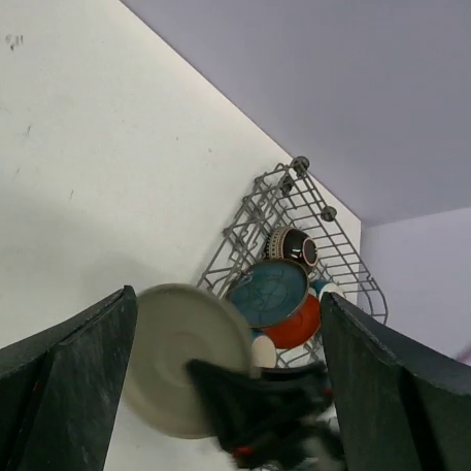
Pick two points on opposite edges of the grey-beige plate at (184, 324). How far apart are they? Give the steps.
Physical span ≈ 12.8 cm
Opposite edges: (182, 437), (204, 291)
Apparent span = √((204 − 182)² + (437 − 291)²) = 148 px
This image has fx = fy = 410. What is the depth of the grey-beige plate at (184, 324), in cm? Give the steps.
Distance = focal length × physical span ÷ apparent span = 410 × 12.8 ÷ 148 = 35.5 cm
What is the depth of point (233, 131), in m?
0.739
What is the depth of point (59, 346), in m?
0.091
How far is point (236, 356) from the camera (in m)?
0.357
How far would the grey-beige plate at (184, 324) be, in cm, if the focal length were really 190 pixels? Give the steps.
Distance = focal length × physical span ÷ apparent span = 190 × 12.8 ÷ 148 = 16.4 cm
